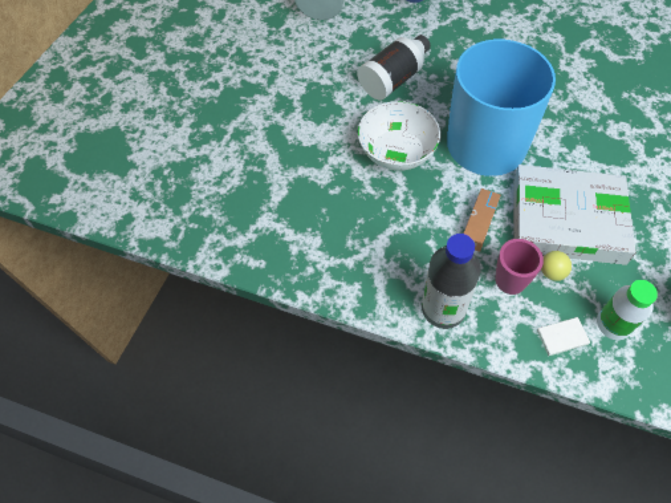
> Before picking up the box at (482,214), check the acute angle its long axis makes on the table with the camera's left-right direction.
Approximately 65 deg.
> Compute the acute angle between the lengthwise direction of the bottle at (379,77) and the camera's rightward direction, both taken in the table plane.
Approximately 45 deg.
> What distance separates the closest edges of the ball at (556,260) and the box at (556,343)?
Approximately 2.0 inches.
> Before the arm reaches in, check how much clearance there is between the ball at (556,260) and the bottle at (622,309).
Approximately 2.3 inches.
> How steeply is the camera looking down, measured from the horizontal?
Approximately 62 deg.
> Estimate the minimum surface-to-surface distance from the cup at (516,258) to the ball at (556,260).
Approximately 0.6 inches.
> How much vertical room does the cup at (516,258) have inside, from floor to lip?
Approximately 2.5 inches.
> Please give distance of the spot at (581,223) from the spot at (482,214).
Approximately 5.3 inches.
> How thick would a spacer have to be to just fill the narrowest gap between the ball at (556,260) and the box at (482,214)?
Approximately 3.1 inches.
